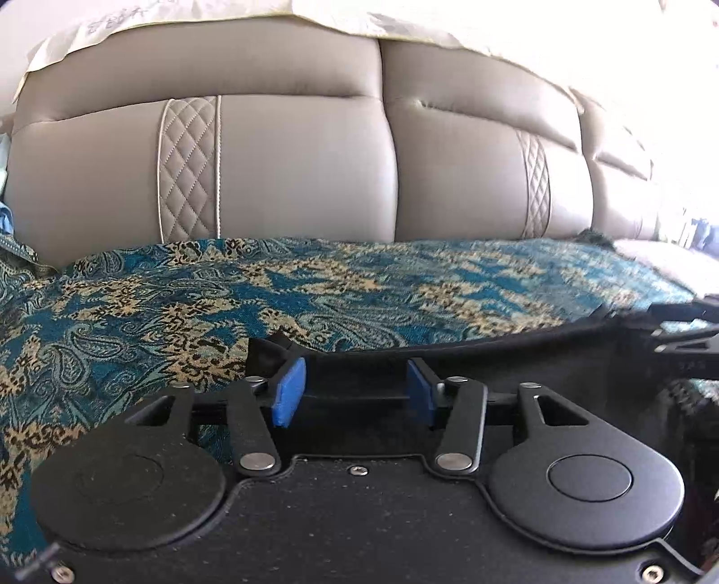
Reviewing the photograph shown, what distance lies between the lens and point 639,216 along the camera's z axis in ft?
2.85

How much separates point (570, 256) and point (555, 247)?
67mm

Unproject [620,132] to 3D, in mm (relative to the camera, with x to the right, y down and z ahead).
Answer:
(918, -527, 816)

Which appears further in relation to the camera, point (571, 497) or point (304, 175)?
point (304, 175)

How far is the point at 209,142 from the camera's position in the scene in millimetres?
392

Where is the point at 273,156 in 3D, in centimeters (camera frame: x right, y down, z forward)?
(-11.9, -17.6, 43.4)

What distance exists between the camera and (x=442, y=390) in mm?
103

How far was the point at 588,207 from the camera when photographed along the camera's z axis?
0.74m

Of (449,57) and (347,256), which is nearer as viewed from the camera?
(347,256)

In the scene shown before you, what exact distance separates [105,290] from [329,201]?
329 mm

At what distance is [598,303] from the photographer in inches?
12.74

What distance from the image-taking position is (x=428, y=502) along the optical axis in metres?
0.05

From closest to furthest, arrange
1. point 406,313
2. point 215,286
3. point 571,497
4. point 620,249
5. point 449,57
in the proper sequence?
1. point 571,497
2. point 406,313
3. point 215,286
4. point 449,57
5. point 620,249

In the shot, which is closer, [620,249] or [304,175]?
[304,175]

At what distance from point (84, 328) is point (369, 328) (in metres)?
0.25

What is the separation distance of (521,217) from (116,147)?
72.7 centimetres

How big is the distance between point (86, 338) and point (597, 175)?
1.15m

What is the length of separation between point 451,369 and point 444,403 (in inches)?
2.95

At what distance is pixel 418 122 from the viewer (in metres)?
0.55

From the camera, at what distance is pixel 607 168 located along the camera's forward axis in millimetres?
797

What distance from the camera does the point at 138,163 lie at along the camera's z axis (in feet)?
1.17

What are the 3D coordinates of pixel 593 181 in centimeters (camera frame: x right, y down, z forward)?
(68.1, -29.4, 76.7)

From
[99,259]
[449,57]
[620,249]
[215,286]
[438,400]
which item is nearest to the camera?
[438,400]
